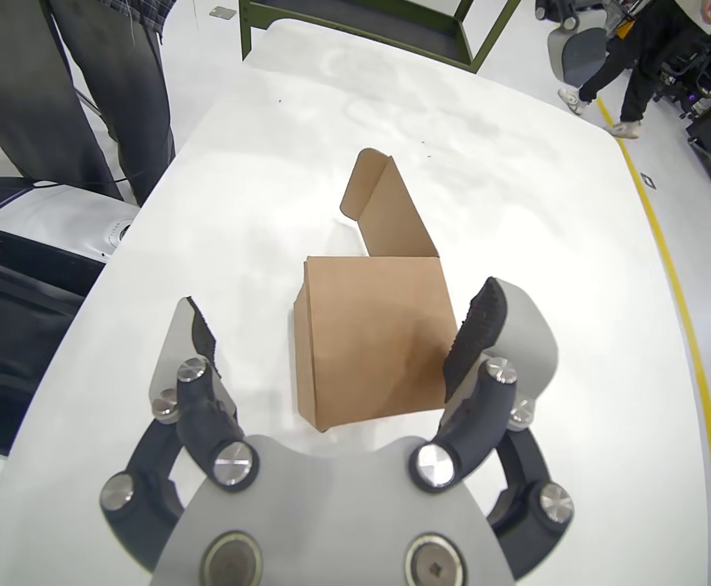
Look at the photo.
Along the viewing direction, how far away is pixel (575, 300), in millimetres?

roughly 265 millimetres

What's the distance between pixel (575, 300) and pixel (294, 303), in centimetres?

roughly 28.9 centimetres

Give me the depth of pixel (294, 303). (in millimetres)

roughly 210 millimetres

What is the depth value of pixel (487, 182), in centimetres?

roughly 31.0 centimetres

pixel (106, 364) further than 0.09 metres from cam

yes

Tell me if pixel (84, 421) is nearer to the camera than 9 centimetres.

no

